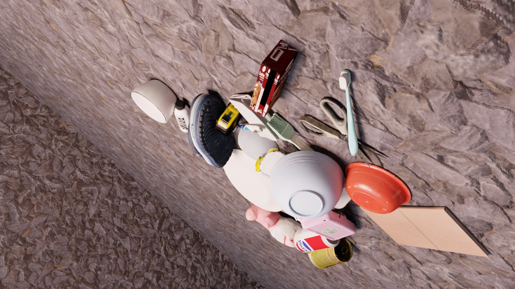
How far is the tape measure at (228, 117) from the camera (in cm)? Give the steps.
Opposite edges: (236, 108), (221, 131)
Physical size ≈ 6.0 cm
Size in pixels = √((236 - 221)² + (131 - 108)²) = 27 px
Focal length ≈ 370 px
Distance = focal length × physical size / size in pixels = 370 × 6.0 / 27 = 82.2 cm
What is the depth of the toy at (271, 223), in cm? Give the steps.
Opposite edges: (246, 210), (294, 234)
Physical size ≈ 17.4 cm
Size in pixels = √((294 - 246)² + (234 - 210)²) = 54 px
Distance = focal length × physical size / size in pixels = 370 × 17.4 / 54 = 119.2 cm
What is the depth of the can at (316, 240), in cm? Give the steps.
Opposite edges: (295, 233), (337, 245)
Physical size ≈ 12.2 cm
Size in pixels = √((337 - 295)² + (245 - 233)²) = 44 px
Distance = focal length × physical size / size in pixels = 370 × 12.2 / 44 = 102.6 cm
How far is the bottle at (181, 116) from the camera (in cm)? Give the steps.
Opposite edges: (181, 100), (181, 131)
Physical size ≈ 8.2 cm
Size in pixels = 131 - 100 = 31 px
Distance = focal length × physical size / size in pixels = 370 × 8.2 / 31 = 97.9 cm
